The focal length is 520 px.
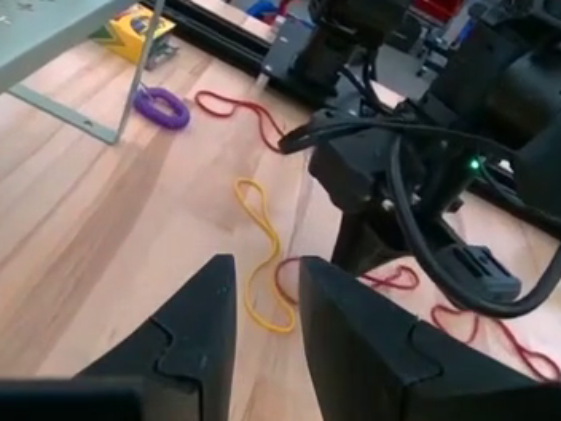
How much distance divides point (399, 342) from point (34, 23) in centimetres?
18.0

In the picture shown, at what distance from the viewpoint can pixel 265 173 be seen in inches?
18.29

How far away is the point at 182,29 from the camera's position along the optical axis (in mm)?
578

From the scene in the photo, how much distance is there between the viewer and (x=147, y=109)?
438 millimetres

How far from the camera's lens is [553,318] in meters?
0.52

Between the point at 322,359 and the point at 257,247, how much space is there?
0.30 m

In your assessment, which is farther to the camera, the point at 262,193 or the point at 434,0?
the point at 434,0

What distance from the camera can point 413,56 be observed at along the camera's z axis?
12.068 ft

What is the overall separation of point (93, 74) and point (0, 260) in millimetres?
231

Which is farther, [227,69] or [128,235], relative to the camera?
[227,69]

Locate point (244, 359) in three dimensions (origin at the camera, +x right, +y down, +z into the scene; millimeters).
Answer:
(-22, 89, 312)

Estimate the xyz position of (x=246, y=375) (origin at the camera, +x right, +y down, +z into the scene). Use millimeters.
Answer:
(-21, 96, 305)

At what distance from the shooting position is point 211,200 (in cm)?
40.3

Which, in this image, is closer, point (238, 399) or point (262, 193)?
point (238, 399)

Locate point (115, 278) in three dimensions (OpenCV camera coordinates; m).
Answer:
(-0.101, 0.041, 0.307)

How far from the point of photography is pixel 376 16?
52.3 cm

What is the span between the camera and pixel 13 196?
311 millimetres

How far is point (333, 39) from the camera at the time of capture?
0.56m

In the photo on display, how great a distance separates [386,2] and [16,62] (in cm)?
42.5

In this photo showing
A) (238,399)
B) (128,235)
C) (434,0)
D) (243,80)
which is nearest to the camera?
(238,399)

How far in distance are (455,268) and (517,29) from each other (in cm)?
12.8

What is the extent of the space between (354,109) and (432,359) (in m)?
0.55

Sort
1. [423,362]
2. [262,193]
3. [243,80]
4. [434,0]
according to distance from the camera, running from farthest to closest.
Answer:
[434,0]
[243,80]
[262,193]
[423,362]
